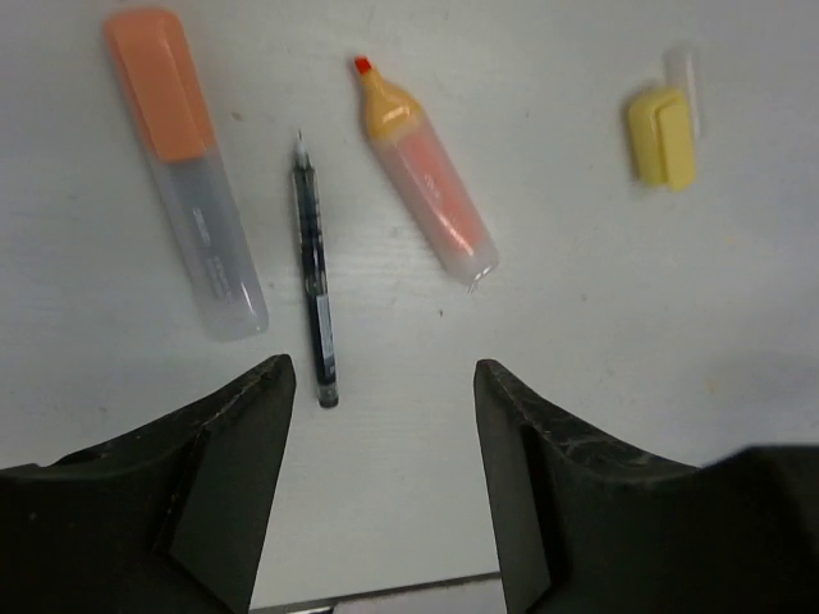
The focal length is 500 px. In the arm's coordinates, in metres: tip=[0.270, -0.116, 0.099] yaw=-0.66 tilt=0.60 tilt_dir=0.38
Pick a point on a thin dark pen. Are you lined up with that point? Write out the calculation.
Thin dark pen: pixel (314, 274)
Going straight down, the gripper lands at: (329, 288)
Error right in the picture ≈ -0.006 m
Error up in the picture ≈ 0.008 m
Picture right, in the arm's axes = (cos(yaw), sin(yaw)) = (cos(-0.66), sin(-0.66)) = (0.790, -0.613)
Picture up, in the arm's axes = (-sin(yaw), cos(yaw)) = (0.613, 0.790)
Move = error right · picture right + error up · picture up = -0.006 · (0.790, -0.613) + 0.008 · (0.613, 0.790) = (0.000, 0.010) m
Target = tip + move = (0.270, -0.116) + (0.000, 0.010) = (0.270, -0.106) m
Length of the move = √(0.000² + 0.010²) = 0.010 m
Lined up (within 0.02 m)? 0.010 < 0.02, so yes
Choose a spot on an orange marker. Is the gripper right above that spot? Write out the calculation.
Orange marker: pixel (422, 166)
Going straight down, the gripper lands at: (329, 288)
Error right in the picture ≈ 0.038 m
Error up in the picture ≈ 0.051 m
Picture right, in the arm's axes = (cos(yaw), sin(yaw)) = (cos(-0.66), sin(-0.66)) = (0.790, -0.613)
Picture up, in the arm's axes = (-sin(yaw), cos(yaw)) = (0.613, 0.790)
Move = error right · picture right + error up · picture up = 0.038 · (0.790, -0.613) + 0.051 · (0.613, 0.790) = (0.061, 0.017) m
Target = tip + move = (0.270, -0.116) + (0.061, 0.017) = (0.331, -0.099) m
Length of the move = √(0.061² + 0.017²) = 0.063 m
Lined up (within 0.02 m)? 0.063 ≥ 0.02, so no
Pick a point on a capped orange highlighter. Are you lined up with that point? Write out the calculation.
Capped orange highlighter: pixel (186, 166)
Going straight down, the gripper lands at: (329, 288)
Error right in the picture ≈ -0.049 m
Error up in the picture ≈ 0.054 m
Picture right, in the arm's axes = (cos(yaw), sin(yaw)) = (cos(-0.66), sin(-0.66)) = (0.790, -0.613)
Picture up, in the arm's axes = (-sin(yaw), cos(yaw)) = (0.613, 0.790)
Move = error right · picture right + error up · picture up = -0.049 · (0.790, -0.613) + 0.054 · (0.613, 0.790) = (-0.006, 0.073) m
Target = tip + move = (0.270, -0.116) + (-0.006, 0.073) = (0.264, -0.043) m
Length of the move = √((-0.006)² + 0.073²) = 0.073 m
Lined up (within 0.02 m)? 0.073 ≥ 0.02, so no
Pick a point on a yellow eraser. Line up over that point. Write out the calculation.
Yellow eraser: pixel (662, 134)
Going straight down, the gripper lands at: (329, 288)
Error right in the picture ≈ 0.149 m
Error up in the picture ≈ 0.062 m
Picture right, in the arm's axes = (cos(yaw), sin(yaw)) = (cos(-0.66), sin(-0.66)) = (0.790, -0.613)
Picture up, in the arm's axes = (-sin(yaw), cos(yaw)) = (0.613, 0.790)
Move = error right · picture right + error up · picture up = 0.149 · (0.790, -0.613) + 0.062 · (0.613, 0.790) = (0.156, -0.042) m
Target = tip + move = (0.270, -0.116) + (0.156, -0.042) = (0.426, -0.158) m
Length of the move = √(0.156² + (-0.042)²) = 0.162 m
Lined up before moving (within 0.02 m)? 0.162 ≥ 0.02, so no
